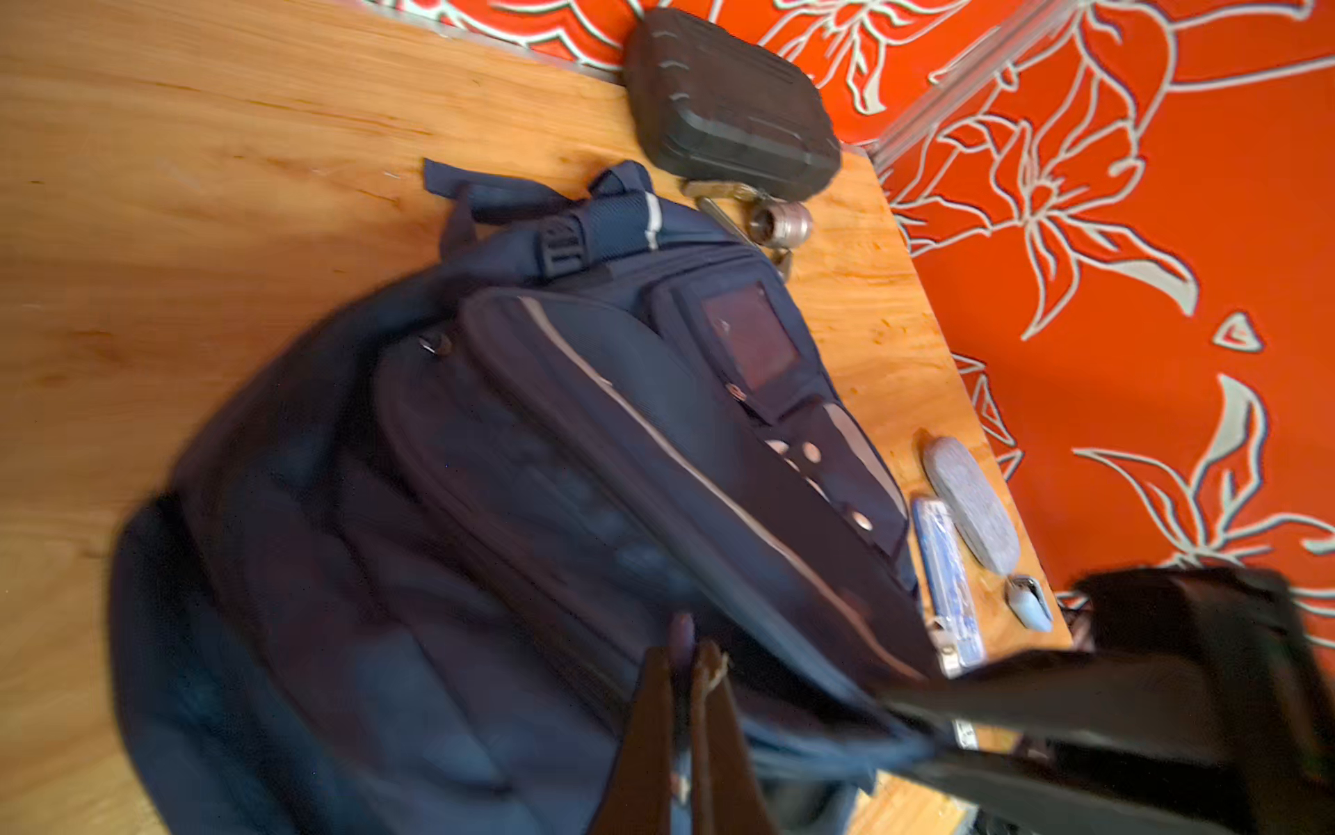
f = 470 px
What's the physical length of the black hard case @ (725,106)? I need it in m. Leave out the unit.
0.251
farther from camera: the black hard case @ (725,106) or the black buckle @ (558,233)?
black hard case
